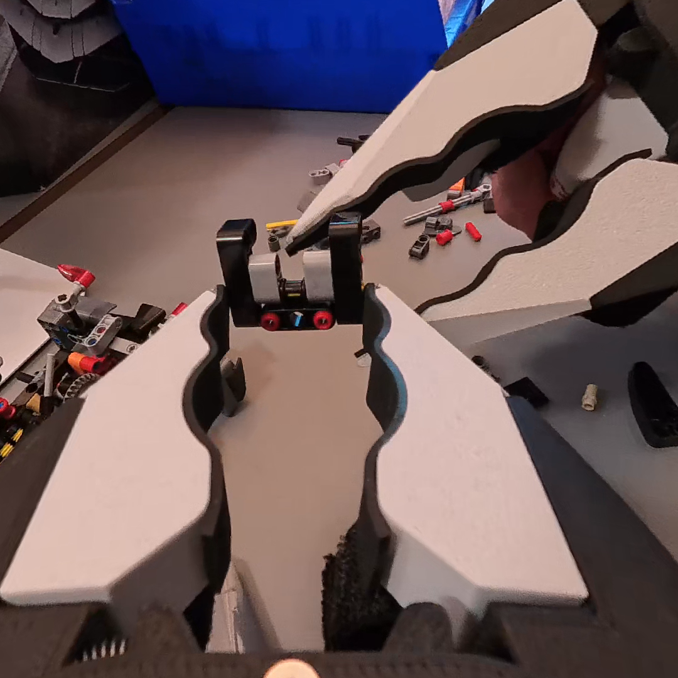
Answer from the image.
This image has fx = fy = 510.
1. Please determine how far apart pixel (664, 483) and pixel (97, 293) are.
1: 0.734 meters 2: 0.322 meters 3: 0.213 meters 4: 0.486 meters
2
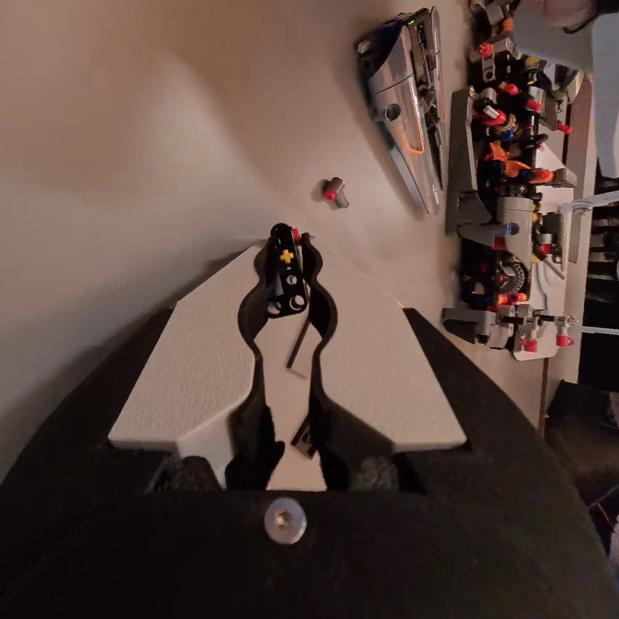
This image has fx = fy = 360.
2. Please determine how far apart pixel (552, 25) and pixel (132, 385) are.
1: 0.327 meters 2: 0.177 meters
2
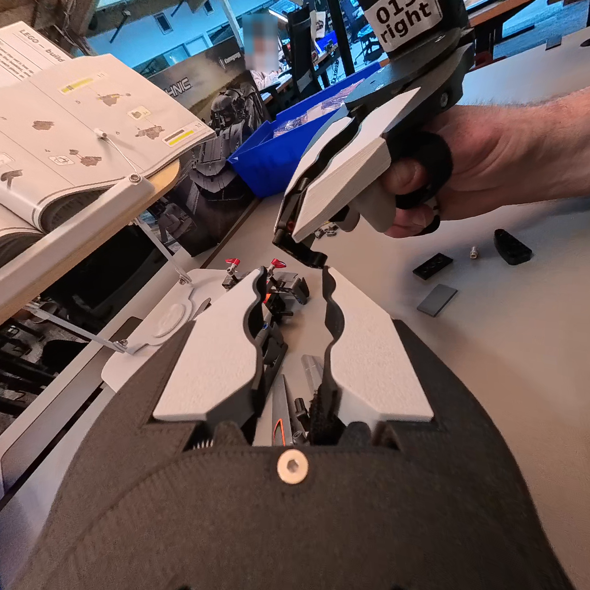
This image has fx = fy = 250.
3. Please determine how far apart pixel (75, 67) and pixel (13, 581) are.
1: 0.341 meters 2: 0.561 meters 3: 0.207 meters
2
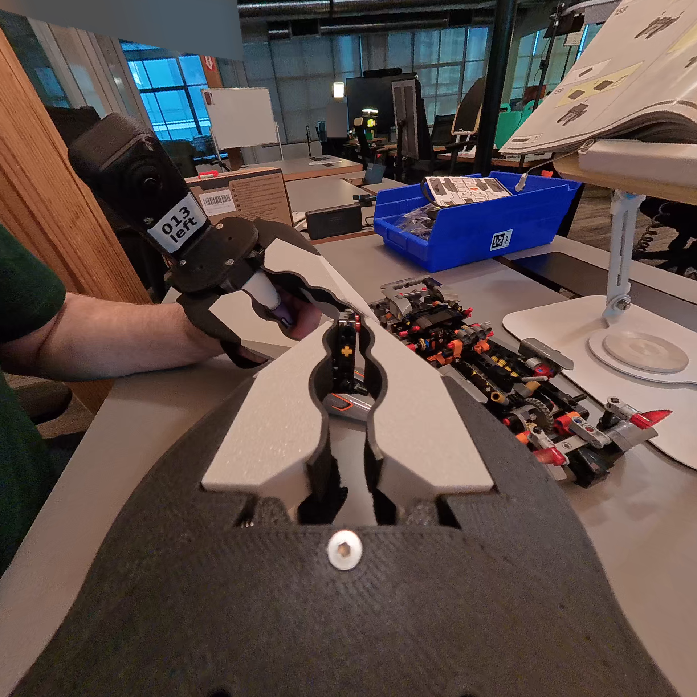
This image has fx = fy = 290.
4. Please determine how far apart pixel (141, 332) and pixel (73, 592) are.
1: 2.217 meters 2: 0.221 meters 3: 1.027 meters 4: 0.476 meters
2
